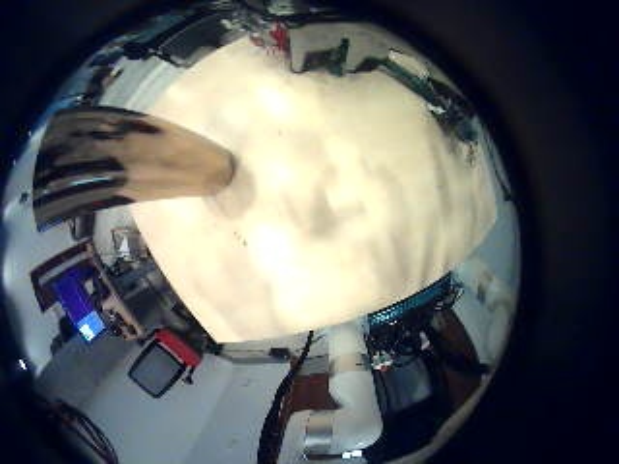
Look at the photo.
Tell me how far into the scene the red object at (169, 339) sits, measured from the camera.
About 101 centimetres.
